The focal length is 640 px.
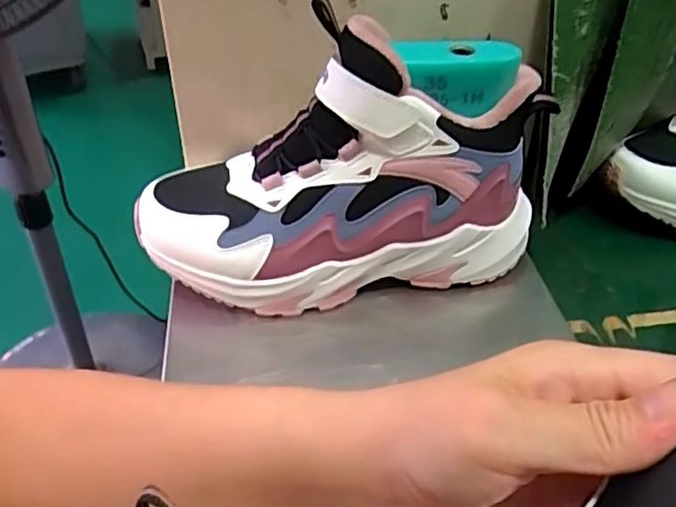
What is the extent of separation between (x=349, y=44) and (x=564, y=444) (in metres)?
0.231

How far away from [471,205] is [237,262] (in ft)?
0.459

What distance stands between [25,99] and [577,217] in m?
0.744

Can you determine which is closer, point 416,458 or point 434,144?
point 416,458

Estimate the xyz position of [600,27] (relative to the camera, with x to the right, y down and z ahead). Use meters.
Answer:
(0.164, -0.141, 0.400)

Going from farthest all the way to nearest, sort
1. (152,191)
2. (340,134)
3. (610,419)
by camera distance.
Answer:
(152,191) → (340,134) → (610,419)

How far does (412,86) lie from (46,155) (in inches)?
29.63

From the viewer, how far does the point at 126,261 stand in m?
1.146

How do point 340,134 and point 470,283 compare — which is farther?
point 470,283

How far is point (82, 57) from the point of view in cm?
211.5

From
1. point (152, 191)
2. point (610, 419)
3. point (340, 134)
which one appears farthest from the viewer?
point (152, 191)

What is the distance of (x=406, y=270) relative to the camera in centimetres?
39.2

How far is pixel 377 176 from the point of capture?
1.189 feet

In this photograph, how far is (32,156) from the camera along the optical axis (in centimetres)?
91.8

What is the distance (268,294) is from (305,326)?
0.034 metres

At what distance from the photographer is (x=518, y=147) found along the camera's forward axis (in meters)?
0.379

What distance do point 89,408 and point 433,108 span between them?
22.6 cm

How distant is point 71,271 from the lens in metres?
1.071

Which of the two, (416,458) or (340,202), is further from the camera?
(340,202)

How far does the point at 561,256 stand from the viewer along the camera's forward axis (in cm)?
48.0

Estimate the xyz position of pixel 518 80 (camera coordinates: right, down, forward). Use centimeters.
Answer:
(10.1, -9.7, 35.9)

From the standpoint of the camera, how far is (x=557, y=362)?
0.217 metres

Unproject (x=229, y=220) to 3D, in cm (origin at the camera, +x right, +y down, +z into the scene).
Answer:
(-6.2, -1.9, 37.1)
